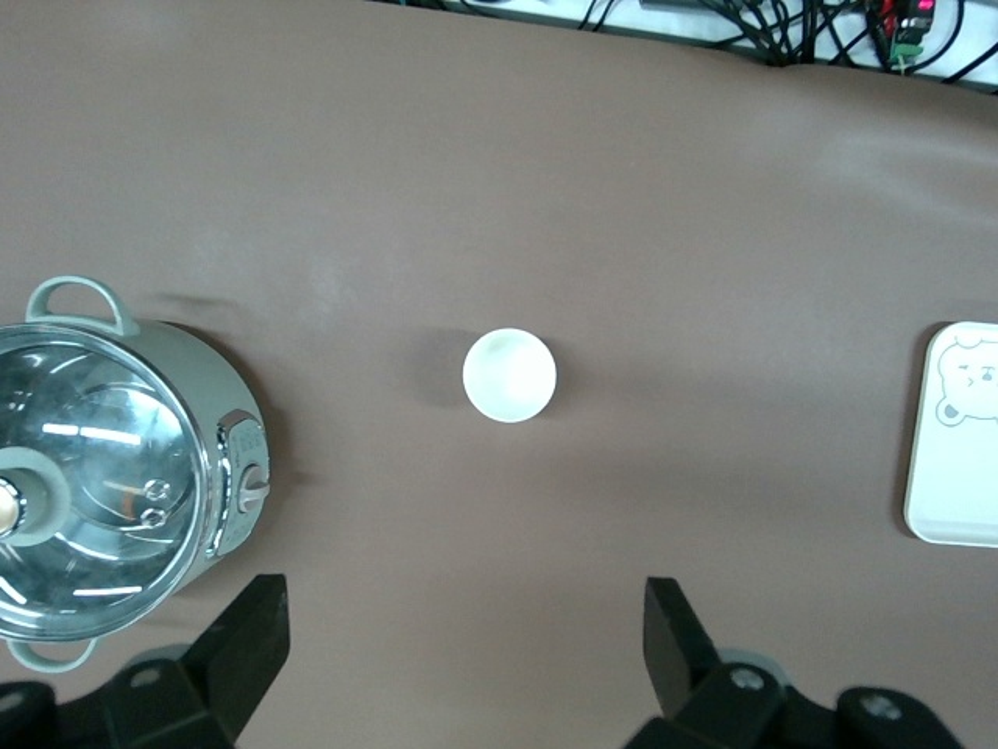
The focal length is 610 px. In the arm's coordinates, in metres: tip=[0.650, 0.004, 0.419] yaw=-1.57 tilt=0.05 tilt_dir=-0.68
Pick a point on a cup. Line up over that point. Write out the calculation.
Cup: pixel (509, 375)
Where the gripper would land: (480, 424)
Error right in the image ≈ 0.026 m
Error up in the image ≈ 0.050 m
Image right, in the arm's axes = (cos(yaw), sin(yaw)) = (cos(-1.57), sin(-1.57)) = (0.001, -1.000)
Image up, in the arm's axes = (-sin(yaw), cos(yaw)) = (1.000, 0.001)
Move = error right · image right + error up · image up = 0.026 · (0.001, -1.000) + 0.050 · (1.000, 0.001) = (0.050, -0.026) m
Goal = tip + move = (0.650, 0.004) + (0.050, -0.026) = (0.700, -0.022) m
Length of the move = √(0.050² + (-0.026)²) = 0.056 m
Lined up before the move (within 0.02 m)? 0.056 ≥ 0.02, so no
